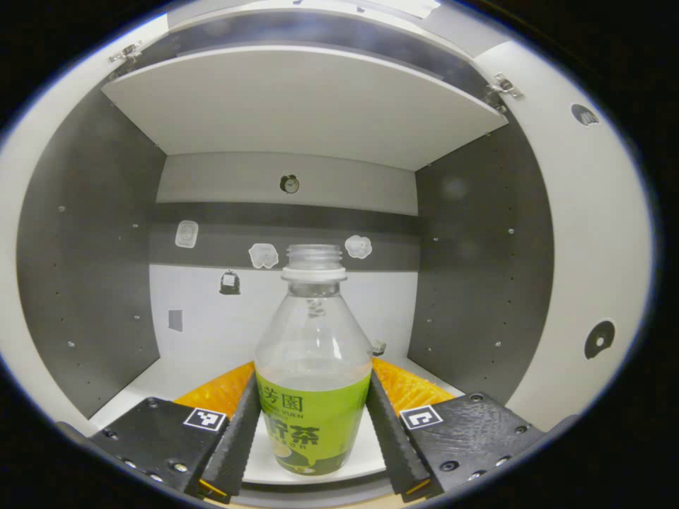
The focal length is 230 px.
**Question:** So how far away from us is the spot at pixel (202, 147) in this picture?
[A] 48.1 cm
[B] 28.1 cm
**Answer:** B

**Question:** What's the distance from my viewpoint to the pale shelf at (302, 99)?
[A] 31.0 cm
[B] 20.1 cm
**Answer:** B

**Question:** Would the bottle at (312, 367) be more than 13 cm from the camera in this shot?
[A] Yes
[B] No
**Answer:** B

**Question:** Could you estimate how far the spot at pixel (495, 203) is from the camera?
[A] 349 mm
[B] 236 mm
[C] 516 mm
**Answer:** B

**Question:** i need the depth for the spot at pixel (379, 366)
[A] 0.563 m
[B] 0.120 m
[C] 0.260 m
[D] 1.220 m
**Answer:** B

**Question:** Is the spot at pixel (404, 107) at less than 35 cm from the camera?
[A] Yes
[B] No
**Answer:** A

